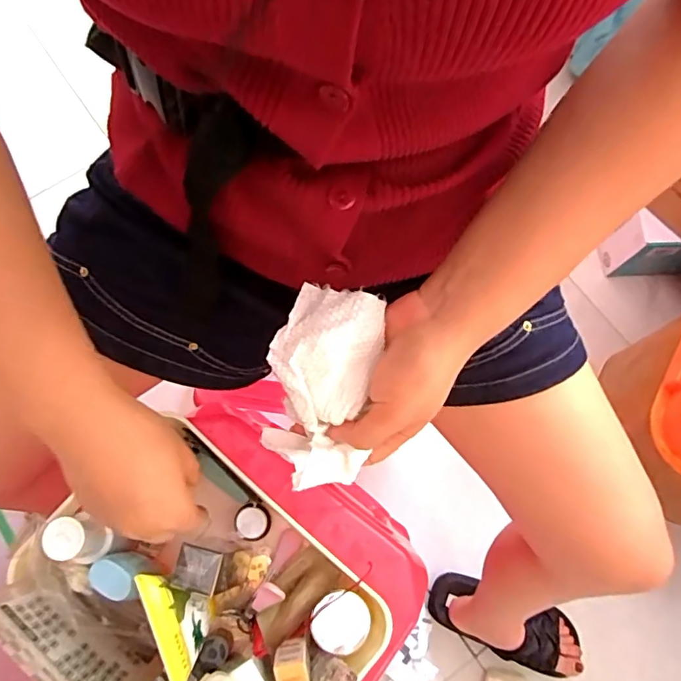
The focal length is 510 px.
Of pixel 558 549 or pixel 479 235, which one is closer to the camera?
pixel 479 235

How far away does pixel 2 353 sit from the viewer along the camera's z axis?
25.0 centimetres

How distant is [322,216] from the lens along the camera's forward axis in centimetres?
30.0

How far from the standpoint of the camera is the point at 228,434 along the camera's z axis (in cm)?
47.5

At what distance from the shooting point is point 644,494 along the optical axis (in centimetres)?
45.4

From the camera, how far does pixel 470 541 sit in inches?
35.44

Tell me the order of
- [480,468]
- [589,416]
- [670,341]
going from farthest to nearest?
[670,341], [480,468], [589,416]

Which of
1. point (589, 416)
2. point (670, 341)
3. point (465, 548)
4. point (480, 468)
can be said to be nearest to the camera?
point (589, 416)

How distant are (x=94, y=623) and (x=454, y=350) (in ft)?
1.036

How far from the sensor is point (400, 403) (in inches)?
11.59

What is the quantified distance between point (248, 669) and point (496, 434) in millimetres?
280

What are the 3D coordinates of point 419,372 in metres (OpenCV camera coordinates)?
(0.044, 0.018, 0.292)

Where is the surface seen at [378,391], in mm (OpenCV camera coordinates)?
(22, 31, 308)

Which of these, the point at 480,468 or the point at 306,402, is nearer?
the point at 306,402

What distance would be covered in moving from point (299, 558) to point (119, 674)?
158 millimetres

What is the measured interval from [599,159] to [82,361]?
0.956ft

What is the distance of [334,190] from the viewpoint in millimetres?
292

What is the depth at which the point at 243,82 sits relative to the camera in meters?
0.234

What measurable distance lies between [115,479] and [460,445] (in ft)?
1.081

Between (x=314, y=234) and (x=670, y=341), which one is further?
(x=670, y=341)

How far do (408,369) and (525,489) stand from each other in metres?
0.246

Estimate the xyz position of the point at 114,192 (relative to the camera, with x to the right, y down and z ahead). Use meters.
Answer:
(-0.175, -0.114, 0.396)

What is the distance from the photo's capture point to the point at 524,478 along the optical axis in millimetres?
463
